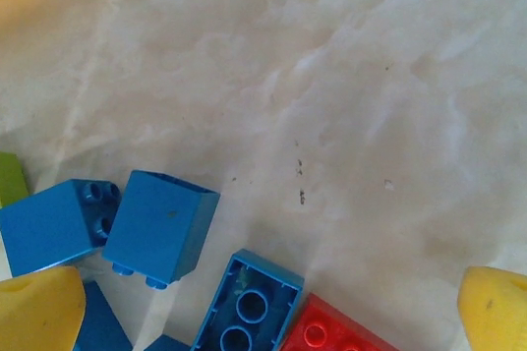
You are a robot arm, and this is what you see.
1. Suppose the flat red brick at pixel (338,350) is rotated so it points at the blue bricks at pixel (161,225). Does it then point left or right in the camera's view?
left
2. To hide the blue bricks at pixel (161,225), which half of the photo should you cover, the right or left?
left
